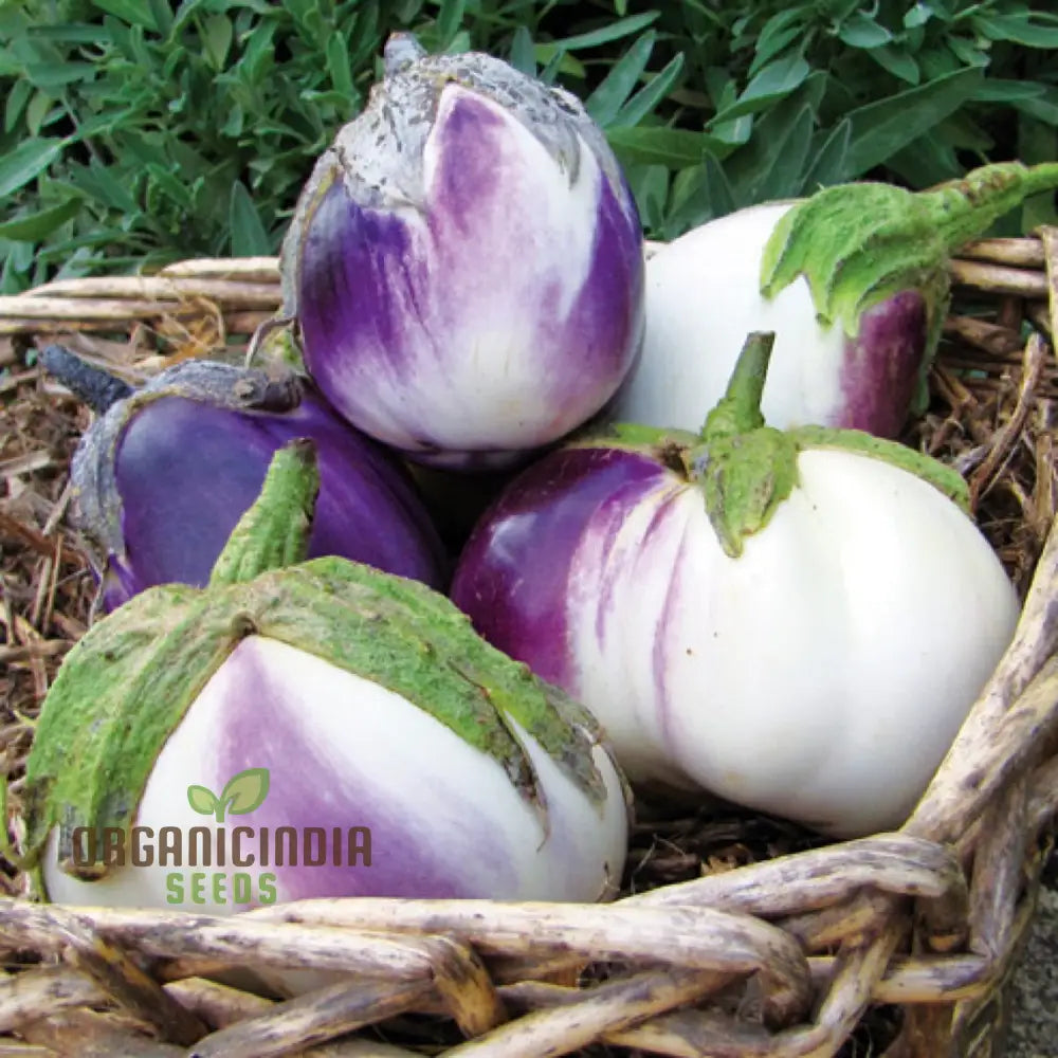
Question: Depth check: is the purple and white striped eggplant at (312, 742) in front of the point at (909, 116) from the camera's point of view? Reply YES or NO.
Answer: YES

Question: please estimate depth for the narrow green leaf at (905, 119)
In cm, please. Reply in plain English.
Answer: Along the camera's viewing axis, the narrow green leaf at (905, 119) is 66.3 centimetres out.

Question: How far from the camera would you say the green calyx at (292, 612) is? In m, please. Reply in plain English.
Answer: In this image, the depth of the green calyx at (292, 612) is roughly 0.399 metres.

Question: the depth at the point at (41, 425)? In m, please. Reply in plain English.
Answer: The estimated depth of the point at (41, 425) from the camera is 0.628 metres.

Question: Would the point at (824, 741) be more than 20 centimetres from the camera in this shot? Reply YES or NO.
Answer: YES

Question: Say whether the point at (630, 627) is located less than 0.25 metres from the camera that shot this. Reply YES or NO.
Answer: NO

